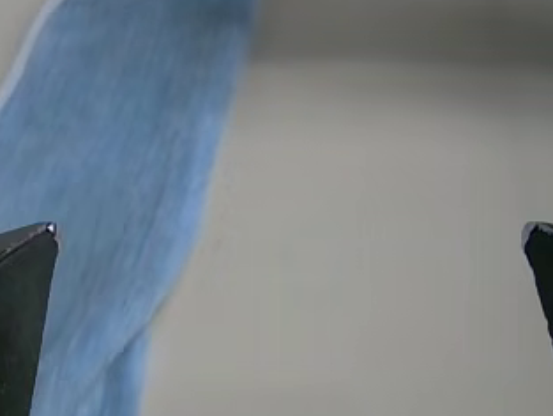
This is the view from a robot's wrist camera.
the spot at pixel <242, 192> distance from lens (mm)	267
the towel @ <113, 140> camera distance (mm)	284
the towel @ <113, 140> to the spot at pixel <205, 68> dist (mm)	58
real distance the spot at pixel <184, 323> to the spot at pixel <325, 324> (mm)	46
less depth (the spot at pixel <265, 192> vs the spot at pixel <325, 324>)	spot at pixel <325, 324>
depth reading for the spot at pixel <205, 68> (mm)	314
